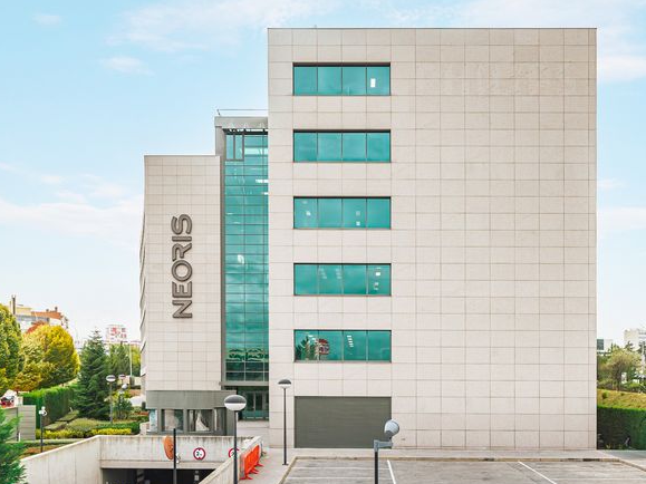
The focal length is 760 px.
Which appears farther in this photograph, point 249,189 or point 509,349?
point 249,189

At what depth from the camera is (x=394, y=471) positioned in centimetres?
3375

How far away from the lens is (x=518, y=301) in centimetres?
4146

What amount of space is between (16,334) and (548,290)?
55.8 m

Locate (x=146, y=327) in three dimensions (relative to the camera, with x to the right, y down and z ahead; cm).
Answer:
(-1577, 765, 6870)

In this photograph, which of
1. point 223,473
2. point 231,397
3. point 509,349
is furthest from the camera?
point 509,349

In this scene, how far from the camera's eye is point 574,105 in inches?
1640

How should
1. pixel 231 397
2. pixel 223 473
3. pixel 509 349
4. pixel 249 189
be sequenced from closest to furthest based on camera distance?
pixel 231 397 → pixel 223 473 → pixel 509 349 → pixel 249 189

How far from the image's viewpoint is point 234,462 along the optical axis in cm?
2203

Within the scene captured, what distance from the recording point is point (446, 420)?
41266 mm

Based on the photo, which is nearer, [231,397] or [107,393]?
[231,397]

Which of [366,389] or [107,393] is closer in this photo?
[366,389]

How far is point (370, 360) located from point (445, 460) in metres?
7.21

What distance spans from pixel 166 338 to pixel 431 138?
103 feet

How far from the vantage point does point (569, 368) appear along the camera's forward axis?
41170 mm

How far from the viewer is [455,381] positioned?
136 feet

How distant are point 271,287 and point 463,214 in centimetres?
1141

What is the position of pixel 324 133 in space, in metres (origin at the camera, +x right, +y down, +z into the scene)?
(0.08, -6.12, 42.53)

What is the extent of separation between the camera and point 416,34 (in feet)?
138

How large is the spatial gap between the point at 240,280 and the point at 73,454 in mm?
31109

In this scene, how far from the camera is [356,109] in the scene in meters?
42.4

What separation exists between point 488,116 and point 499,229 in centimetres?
633

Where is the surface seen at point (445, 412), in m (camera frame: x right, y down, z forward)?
(6.76, 9.35, 41.30)
